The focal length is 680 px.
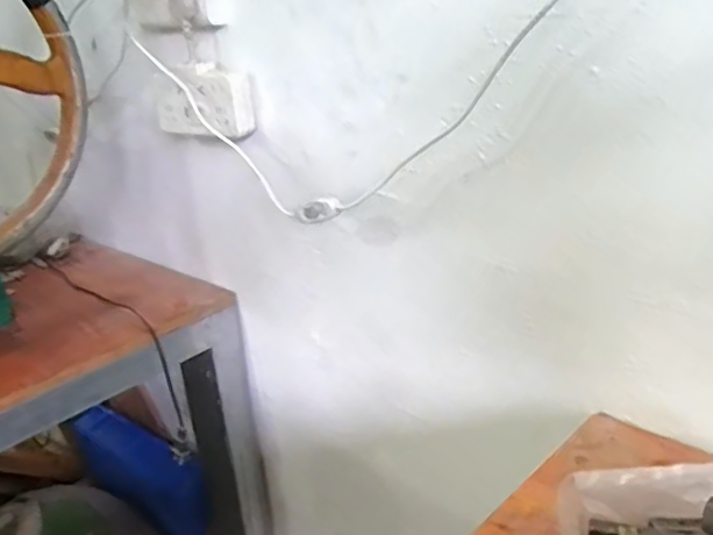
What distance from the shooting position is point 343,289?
838 millimetres

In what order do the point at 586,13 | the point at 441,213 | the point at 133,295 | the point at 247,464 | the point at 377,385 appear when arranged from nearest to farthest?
the point at 586,13
the point at 441,213
the point at 377,385
the point at 133,295
the point at 247,464

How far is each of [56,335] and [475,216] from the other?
559 millimetres

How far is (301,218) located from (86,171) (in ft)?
1.86

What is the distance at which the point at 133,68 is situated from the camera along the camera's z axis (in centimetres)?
85.2

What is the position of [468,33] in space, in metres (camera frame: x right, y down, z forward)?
(0.096, -0.201, 0.589)

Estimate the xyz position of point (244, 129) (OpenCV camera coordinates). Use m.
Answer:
(-0.129, -0.160, 0.786)

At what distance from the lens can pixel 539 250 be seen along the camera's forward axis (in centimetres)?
65.7

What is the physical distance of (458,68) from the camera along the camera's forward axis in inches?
23.67

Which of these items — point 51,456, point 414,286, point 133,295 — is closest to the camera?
point 414,286

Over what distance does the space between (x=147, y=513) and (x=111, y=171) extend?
23.95 inches

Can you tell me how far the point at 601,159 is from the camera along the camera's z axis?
0.59 metres

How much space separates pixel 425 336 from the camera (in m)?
0.76

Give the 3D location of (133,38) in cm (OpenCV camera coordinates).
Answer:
(-26.5, -27.1, 80.2)

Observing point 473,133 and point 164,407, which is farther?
point 164,407

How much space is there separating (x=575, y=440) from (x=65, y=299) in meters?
0.70

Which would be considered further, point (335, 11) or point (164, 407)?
point (164, 407)

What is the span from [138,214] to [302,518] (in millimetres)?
556

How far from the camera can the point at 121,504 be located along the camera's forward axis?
1207 mm

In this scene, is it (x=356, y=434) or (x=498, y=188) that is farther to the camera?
(x=356, y=434)

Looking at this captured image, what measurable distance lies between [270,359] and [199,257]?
0.20m

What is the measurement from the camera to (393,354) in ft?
2.63

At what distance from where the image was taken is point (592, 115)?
567mm
